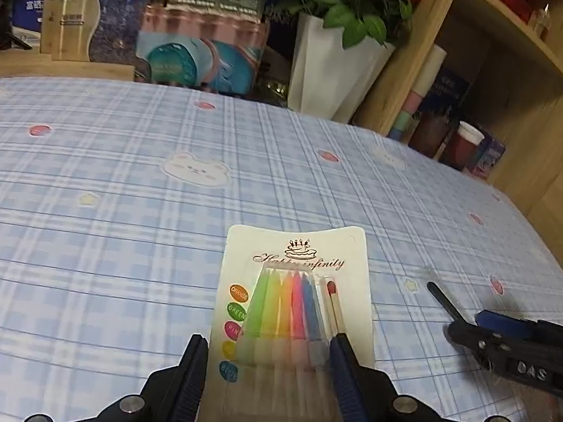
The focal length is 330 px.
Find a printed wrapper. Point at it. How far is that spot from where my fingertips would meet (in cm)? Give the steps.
Where the fingertips would meet: at (266, 342), depth: about 13.1 cm
Printed wrapper: at (270, 402), depth: about 12.0 cm
Ahead = object depth - fingertip depth = 12.0 - 13.1 = -1.1 cm
Right of the fingertips: about 0.2 cm
Down from the fingertips: about 2.2 cm
Total distance = sqrt(ahead^2 + right^2 + down^2) = sqrt((-1.1)^2 + 0.2^2 + 2.2^2) = 2.5 cm
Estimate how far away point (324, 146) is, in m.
0.435
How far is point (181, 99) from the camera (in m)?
0.414
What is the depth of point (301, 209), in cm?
31.0
